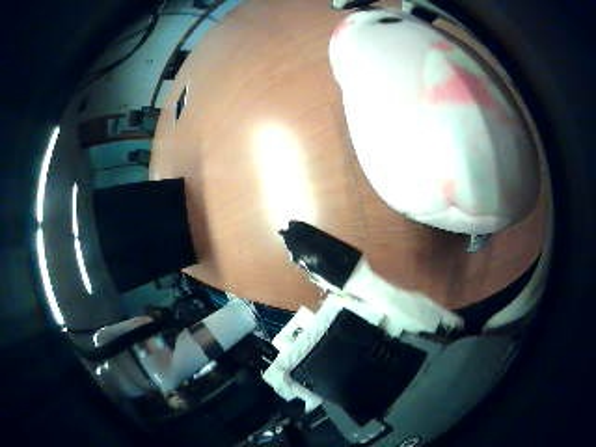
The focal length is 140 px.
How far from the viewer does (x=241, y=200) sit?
0.650 feet

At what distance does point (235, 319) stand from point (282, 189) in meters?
0.328

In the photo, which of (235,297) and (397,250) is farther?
(235,297)

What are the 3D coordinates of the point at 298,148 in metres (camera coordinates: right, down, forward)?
(0.004, -0.073, 0.134)

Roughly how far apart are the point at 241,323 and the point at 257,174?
1.108 feet

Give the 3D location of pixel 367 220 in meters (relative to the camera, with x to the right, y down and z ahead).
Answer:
(0.064, 0.001, 0.114)

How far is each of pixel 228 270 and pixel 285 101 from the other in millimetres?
310

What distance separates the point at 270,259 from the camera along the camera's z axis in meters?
0.188

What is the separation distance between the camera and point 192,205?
31.6cm

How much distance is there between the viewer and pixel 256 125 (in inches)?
6.21

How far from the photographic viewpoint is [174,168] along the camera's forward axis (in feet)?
1.295

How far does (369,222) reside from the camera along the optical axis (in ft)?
0.371

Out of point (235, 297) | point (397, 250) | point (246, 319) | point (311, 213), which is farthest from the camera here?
point (235, 297)

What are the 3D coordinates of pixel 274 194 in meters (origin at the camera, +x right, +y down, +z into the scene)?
(-0.023, -0.029, 0.162)

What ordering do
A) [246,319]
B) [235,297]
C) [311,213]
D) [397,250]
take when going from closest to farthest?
[397,250] < [311,213] < [246,319] < [235,297]

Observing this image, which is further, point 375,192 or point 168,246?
point 168,246

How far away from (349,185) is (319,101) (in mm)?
90

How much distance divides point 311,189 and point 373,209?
6.1cm

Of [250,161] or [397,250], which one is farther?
[250,161]

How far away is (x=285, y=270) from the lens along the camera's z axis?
0.582 feet

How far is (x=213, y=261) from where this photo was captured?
305mm

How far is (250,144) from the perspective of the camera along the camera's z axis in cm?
16.8

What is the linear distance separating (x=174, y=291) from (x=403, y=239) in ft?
18.467
